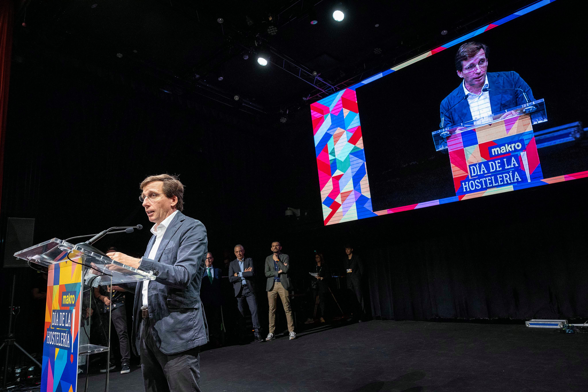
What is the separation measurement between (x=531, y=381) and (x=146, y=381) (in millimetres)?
3017

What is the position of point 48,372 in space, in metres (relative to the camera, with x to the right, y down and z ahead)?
(-1.20, 0.87, 1.78)

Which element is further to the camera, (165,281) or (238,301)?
(238,301)

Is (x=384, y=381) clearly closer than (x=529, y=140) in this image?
Yes

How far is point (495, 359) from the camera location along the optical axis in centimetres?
378

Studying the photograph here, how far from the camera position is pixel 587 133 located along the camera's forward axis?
470cm

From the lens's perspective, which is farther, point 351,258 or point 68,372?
point 351,258

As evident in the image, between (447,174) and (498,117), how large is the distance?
3.58ft

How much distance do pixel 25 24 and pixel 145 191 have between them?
5.20 m

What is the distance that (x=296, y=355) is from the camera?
479 cm

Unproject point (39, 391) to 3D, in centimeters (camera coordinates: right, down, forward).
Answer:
(-296, 227, 421)

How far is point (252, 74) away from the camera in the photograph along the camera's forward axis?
7582 mm

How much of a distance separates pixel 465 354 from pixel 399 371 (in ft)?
3.29

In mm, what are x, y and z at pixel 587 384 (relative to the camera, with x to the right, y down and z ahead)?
(2244, 1447, 2775)

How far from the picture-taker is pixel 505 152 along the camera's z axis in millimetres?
5145

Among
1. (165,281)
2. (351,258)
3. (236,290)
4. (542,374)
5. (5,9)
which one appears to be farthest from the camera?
(351,258)

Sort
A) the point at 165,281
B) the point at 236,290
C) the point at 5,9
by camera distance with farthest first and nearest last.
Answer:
the point at 236,290 > the point at 5,9 > the point at 165,281

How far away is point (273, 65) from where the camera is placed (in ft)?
23.9

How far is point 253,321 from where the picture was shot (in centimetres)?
631

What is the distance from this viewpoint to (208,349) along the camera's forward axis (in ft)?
20.1

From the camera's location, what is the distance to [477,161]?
5426 millimetres

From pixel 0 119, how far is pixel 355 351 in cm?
528

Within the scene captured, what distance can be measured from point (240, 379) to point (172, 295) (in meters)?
2.63
